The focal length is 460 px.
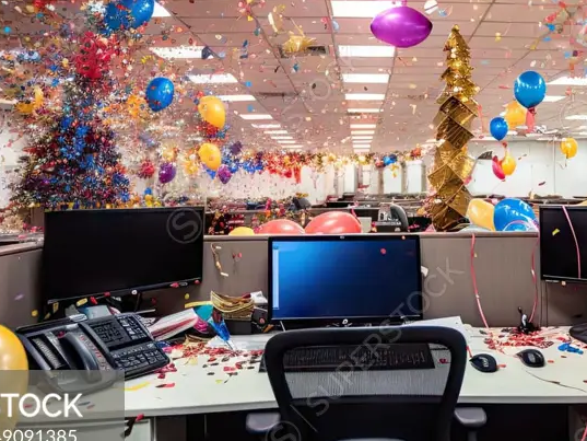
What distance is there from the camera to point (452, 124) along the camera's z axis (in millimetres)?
2498

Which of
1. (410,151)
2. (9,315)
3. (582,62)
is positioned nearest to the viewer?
(9,315)

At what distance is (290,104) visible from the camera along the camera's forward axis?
28.3ft

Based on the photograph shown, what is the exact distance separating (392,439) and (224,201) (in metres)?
7.68

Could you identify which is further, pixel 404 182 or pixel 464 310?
pixel 404 182

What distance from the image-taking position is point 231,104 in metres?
8.79

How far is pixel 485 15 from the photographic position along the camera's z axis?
4079 mm

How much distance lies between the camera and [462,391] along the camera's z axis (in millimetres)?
1366

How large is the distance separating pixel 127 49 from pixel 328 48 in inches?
92.5

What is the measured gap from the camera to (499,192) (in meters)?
15.6

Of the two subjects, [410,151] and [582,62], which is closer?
[582,62]

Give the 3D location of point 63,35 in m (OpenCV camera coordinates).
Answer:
(-1.53, -1.27, 3.30)

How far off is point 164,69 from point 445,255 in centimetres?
507

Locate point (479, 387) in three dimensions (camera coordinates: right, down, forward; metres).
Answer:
(0.57, 0.50, 1.39)

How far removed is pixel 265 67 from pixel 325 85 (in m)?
1.30

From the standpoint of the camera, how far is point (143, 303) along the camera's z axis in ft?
7.26

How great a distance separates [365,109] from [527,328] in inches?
310

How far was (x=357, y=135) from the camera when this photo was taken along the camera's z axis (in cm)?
1335

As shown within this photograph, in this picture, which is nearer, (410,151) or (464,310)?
(464,310)

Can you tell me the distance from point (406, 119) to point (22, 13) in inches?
312

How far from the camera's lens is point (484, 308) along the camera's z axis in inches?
79.0

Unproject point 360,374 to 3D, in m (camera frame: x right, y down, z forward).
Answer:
(0.18, 0.38, 1.18)

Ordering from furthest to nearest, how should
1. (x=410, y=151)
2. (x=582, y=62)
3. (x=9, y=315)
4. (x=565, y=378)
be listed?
(x=410, y=151) → (x=582, y=62) → (x=9, y=315) → (x=565, y=378)
